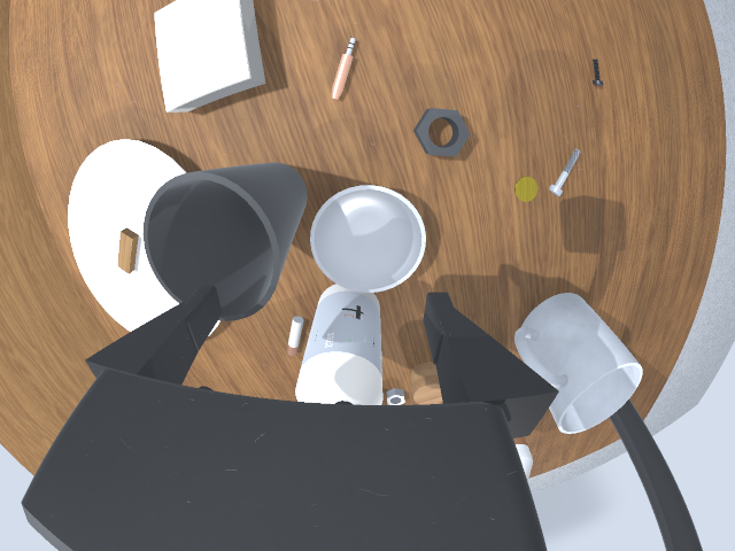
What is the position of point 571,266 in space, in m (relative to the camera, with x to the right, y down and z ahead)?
(0.196, -0.008, 0.239)

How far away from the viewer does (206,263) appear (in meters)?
0.157

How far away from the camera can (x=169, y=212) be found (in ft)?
0.408

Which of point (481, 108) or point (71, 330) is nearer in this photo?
point (481, 108)

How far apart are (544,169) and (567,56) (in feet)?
0.332

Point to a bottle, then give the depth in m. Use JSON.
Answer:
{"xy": [343, 350], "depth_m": 0.176}

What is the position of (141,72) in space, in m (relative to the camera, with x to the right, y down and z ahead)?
(-0.191, -0.172, 0.158)

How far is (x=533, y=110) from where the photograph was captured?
17.8cm

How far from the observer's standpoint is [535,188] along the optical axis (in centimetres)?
20.5

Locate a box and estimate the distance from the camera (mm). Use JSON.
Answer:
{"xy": [207, 51], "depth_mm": 136}

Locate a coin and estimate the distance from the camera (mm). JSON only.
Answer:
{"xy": [526, 188], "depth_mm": 206}

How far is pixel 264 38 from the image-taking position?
157mm

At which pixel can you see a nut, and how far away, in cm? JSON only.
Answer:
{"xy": [456, 127], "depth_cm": 17.8}

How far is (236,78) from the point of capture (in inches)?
5.80

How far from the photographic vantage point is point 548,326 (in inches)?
9.24

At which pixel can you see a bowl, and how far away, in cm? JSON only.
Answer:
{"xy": [368, 239], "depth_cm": 22.7}

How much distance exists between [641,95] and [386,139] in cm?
25.3

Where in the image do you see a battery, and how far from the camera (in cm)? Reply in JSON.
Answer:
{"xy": [295, 335], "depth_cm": 26.6}

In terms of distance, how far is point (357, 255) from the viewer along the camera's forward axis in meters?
0.234

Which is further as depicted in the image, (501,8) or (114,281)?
(114,281)

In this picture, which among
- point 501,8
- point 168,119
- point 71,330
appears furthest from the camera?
point 71,330

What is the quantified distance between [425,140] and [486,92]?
2.55 inches

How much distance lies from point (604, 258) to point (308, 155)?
0.293 metres
